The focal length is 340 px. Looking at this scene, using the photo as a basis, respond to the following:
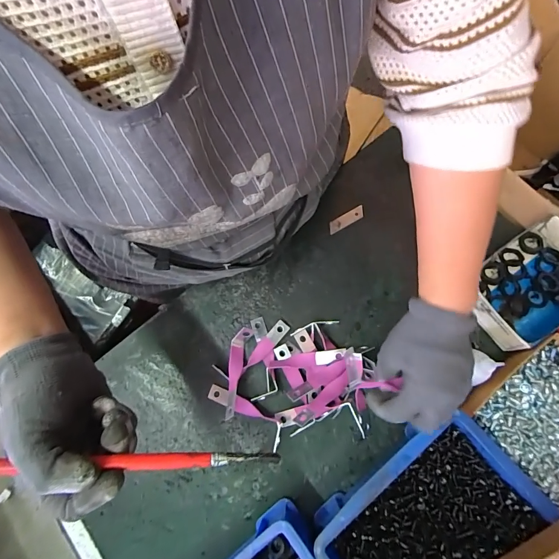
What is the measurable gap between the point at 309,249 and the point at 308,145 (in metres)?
0.26

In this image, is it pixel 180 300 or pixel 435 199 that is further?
pixel 180 300

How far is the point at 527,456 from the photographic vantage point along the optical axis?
0.37m

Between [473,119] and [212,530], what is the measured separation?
0.50 metres

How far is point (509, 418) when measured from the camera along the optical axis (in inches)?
14.95

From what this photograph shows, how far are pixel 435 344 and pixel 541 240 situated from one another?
297 millimetres

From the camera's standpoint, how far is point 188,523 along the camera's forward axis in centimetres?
41.4

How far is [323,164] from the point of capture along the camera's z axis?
1.004ft

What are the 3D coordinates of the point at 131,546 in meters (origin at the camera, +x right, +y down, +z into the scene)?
(-0.176, 0.317, 0.410)

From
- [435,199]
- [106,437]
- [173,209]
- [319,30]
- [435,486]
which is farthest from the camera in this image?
[435,486]

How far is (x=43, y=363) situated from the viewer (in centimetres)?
25.1

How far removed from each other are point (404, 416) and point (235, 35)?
13.16 inches

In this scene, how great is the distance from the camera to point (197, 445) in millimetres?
438

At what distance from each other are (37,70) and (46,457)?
8.41 inches

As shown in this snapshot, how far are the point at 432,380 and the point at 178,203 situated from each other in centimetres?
26.8

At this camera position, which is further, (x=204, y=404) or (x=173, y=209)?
(x=204, y=404)

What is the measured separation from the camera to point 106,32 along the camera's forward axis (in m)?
0.16

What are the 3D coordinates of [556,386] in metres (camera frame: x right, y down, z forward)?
(0.315, 0.121, 0.392)

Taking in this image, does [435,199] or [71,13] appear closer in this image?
[71,13]

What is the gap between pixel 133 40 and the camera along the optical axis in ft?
0.55

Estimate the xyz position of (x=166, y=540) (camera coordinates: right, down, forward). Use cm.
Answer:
(-13.5, 31.1, 41.0)

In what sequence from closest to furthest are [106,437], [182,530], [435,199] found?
[106,437]
[435,199]
[182,530]

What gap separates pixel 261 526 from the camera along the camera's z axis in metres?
0.39
